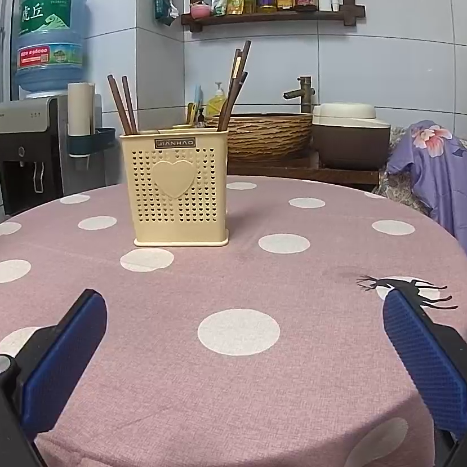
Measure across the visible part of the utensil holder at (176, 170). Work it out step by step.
Actual size ≈ 13.1 cm
Opposite edges: (128, 188), (225, 187)
Size in pixels = sqrt((225 - 128)^2 + (188 - 187)^2) = 97 px
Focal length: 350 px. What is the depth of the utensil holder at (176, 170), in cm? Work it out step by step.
Depth = focal length * actual size / size in pixels = 350 * 13.1 / 97 = 47.3 cm
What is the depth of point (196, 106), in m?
1.443
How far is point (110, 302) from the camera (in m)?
0.327
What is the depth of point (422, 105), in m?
1.270
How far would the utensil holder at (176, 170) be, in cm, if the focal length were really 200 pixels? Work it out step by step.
Depth = focal length * actual size / size in pixels = 200 * 13.1 / 97 = 27.0 cm
